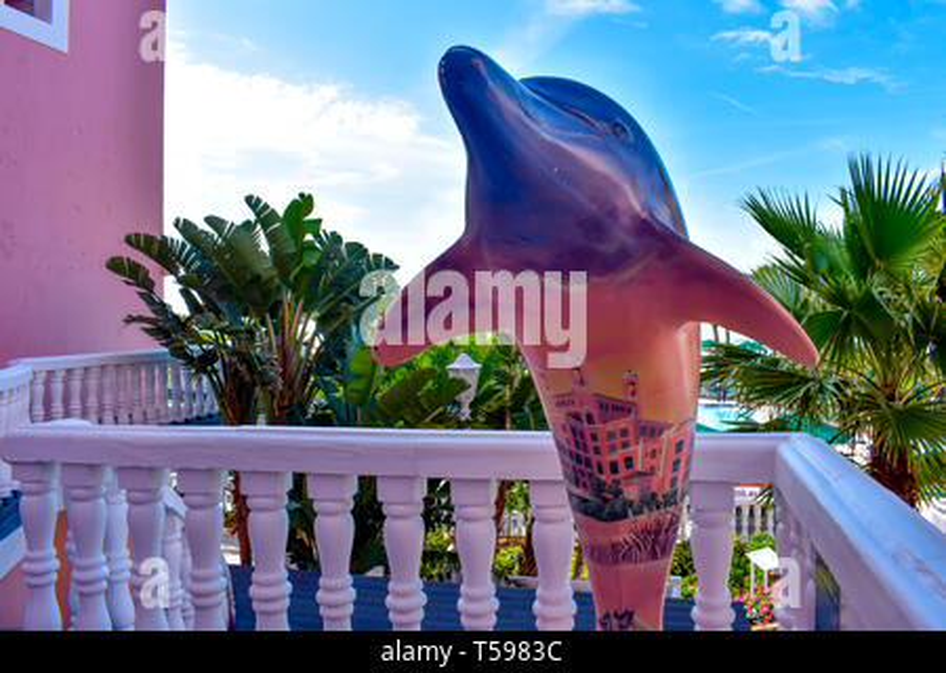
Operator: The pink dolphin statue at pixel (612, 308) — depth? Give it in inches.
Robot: Estimated at 87.3 inches.
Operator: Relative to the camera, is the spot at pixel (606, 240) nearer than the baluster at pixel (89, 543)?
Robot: yes
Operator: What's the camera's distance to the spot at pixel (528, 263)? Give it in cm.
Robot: It's roughly 221.5 centimeters from the lens.
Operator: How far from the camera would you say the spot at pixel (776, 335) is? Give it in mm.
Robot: About 2201 millimeters.
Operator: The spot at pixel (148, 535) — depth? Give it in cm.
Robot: Roughly 334.7 centimeters from the viewpoint.
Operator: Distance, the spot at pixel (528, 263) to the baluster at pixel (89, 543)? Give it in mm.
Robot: Straight line: 2039 millimeters.
